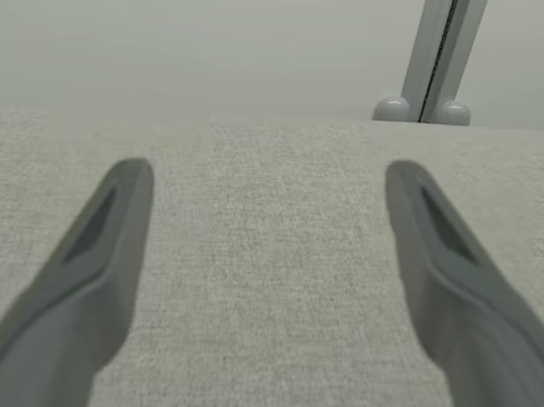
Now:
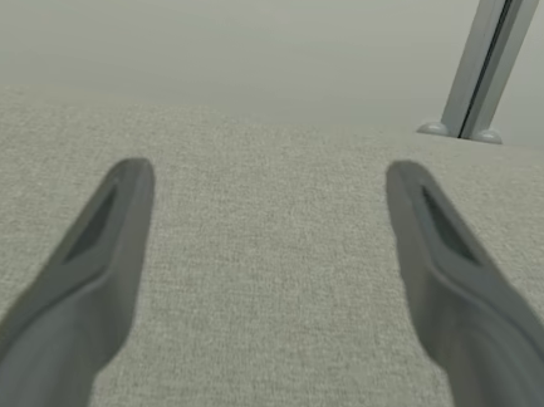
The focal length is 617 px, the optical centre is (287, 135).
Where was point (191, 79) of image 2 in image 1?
[108, 69]
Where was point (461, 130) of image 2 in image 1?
[424, 102]
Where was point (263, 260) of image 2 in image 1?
[167, 365]
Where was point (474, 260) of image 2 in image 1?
on the gripper
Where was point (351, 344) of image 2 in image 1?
out of view
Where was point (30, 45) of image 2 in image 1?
out of view
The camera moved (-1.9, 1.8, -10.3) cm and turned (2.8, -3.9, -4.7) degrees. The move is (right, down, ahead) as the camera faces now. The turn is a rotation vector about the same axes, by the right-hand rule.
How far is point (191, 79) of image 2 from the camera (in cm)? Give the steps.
In image 1: (108, 69)
Lens distortion: small
Corrected for the turn = (108, 69) rotated by (-2.8, 3.9, 4.7) degrees = (158, 88)
Shift in x = 158 - 191 = -33 px
Pixels from centre = 158 - 287 = -129 px
Depth = (focal length * move right - pixels from centre * move ahead) / shift = (617 * (-1.9) - (-129) * (-10.3)) / (-33) = (-1172.3 - 1328.7) / (-33) = -2501 / (-33) = 75.8 cm
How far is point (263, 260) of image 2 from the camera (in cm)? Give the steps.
In image 1: (167, 365)
Lens distortion: small
Corrected for the turn = (167, 365) rotated by (-2.8, 3.9, 4.7) degrees = (188, 388)
Shift in y = 388 - 260 = 128 px
Pixels from centre = 388 - 135 = 253 px
Depth = (focal length * move down - pixels from centre * move ahead) / shift = (617 * 1.8 - 253 * (-10.3)) / 128 = (1110.6 - (-2605.9)) / 128 = 3716.5 / 128 = 29.0 cm
